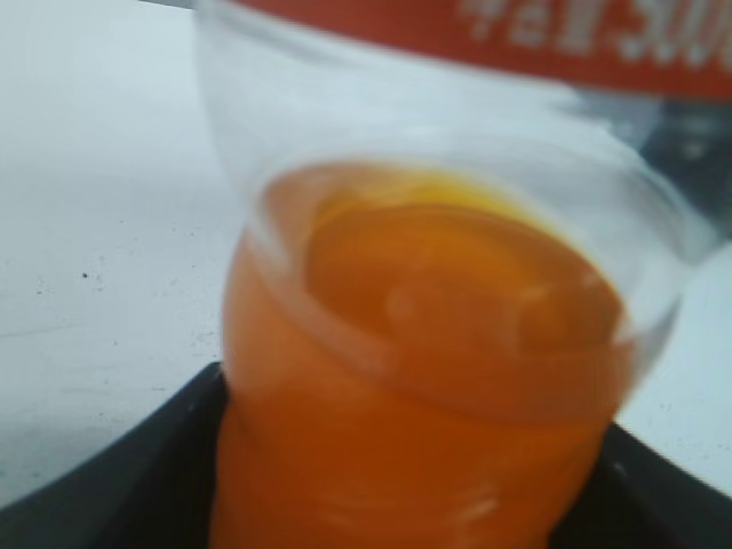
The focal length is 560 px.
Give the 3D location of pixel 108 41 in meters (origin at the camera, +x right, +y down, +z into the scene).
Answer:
(-0.163, -0.135, 0.359)

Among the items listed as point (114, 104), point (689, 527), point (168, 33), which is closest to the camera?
point (689, 527)

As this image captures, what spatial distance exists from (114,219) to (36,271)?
37mm

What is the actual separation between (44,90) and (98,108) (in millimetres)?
31

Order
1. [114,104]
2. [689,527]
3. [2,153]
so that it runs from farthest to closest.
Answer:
1. [114,104]
2. [2,153]
3. [689,527]

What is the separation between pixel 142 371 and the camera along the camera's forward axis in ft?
0.50

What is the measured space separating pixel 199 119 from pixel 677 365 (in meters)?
0.24

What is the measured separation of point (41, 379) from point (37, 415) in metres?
0.01

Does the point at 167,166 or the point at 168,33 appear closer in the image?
the point at 167,166

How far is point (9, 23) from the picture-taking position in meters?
0.35

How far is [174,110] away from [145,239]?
0.12 metres

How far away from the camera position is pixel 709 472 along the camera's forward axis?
159 mm

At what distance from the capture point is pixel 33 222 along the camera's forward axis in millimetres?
196

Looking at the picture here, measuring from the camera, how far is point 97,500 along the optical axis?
0.07 metres

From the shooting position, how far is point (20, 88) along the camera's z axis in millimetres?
279

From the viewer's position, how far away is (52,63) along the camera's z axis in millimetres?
312

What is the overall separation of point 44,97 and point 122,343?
17.9 centimetres

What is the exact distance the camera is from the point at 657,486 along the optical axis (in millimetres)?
72

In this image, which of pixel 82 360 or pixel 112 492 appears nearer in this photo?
pixel 112 492

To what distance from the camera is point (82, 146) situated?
0.799 feet

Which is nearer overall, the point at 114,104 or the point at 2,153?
the point at 2,153

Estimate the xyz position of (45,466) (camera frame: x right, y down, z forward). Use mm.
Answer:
(-71, 47, 125)

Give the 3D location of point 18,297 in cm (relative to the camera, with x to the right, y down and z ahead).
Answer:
(-10.1, 1.2, 16.6)
